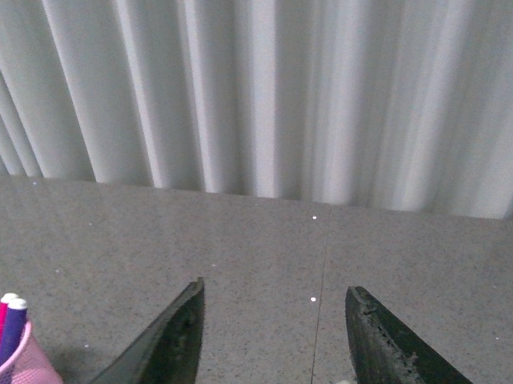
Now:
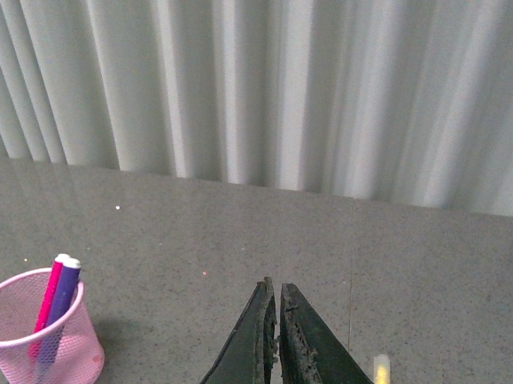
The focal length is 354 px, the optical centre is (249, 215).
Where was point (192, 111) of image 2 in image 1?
[163, 121]
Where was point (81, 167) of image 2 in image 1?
[56, 180]
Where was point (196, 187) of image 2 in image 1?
[171, 198]
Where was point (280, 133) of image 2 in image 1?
[253, 140]
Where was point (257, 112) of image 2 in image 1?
[229, 120]
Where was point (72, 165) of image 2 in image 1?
[48, 178]
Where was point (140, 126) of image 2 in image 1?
[112, 136]
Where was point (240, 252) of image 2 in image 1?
[210, 269]
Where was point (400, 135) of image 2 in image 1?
[375, 139]
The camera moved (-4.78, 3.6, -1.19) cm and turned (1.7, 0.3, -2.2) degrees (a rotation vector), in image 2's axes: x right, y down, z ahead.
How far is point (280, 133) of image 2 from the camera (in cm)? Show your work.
Same point in image 1: (253, 140)
Lens distortion: small
Without the rotation = (253, 140) rotated by (-1.7, -0.3, 2.2) degrees = (254, 151)
Shift in x = 254 − 280 = -26 px
Pixels from centre = 254 − 249 = 5 px
Depth = (focal length × move right − pixels from centre × move ahead) / shift = (354 × (-4.78) − 5 × (-1.19)) / (-26) = (-1692.12 − (-5.95)) / (-26) = -1686.17 / (-26) = 64.9 cm
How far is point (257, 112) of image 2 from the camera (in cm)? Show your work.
Same point in image 1: (229, 120)
Lens distortion: small
Without the rotation = (229, 120) rotated by (-1.7, -0.3, 2.2) degrees = (231, 130)
Shift in x = 231 − 257 = -26 px
Pixels from centre = 231 − 249 = -18 px
Depth = (focal length × move right − pixels from centre × move ahead) / shift = (354 × (-4.78) − (-18) × (-1.19)) / (-26) = (-1692.12 − 21.42) / (-26) = -1713.54 / (-26) = 65.9 cm
